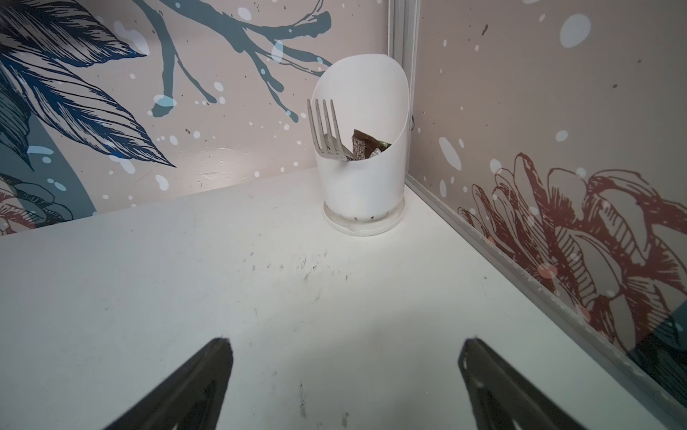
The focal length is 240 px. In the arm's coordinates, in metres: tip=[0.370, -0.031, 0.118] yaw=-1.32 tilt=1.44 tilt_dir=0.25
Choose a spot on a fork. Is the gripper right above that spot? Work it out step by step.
Fork: pixel (330, 147)
Where the gripper would land: below the picture
Error right in the picture ≈ -0.016 m
Error up in the picture ≈ 0.215 m
Picture right, in the arm's axes = (cos(yaw), sin(yaw)) = (cos(-1.32), sin(-1.32)) = (0.248, -0.969)
Picture up, in the arm's axes = (-sin(yaw), cos(yaw)) = (0.969, 0.248)
Move = error right × picture right + error up × picture up = -0.016 × (0.248, -0.969) + 0.215 × (0.969, 0.248) = (0.204, 0.069) m
Goal = tip + move = (0.370, -0.031) + (0.204, 0.069) = (0.574, 0.038) m
Distance to move = √(0.204² + 0.069²) = 0.215 m
Lined up (within 0.02 m)? 0.215 ≥ 0.02, so no
